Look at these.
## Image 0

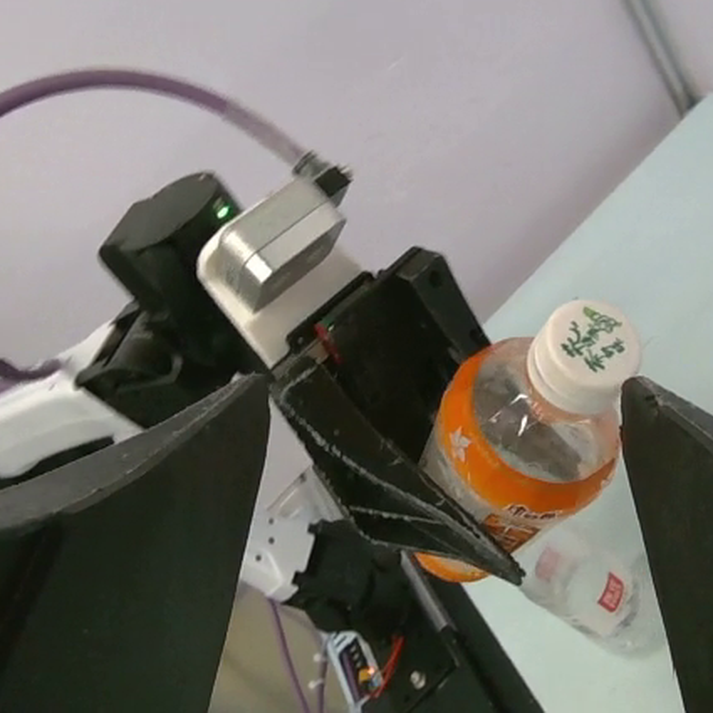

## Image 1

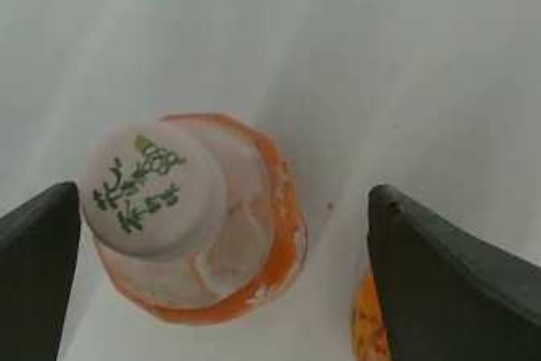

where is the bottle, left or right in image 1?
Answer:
left
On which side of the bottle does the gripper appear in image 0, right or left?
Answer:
left
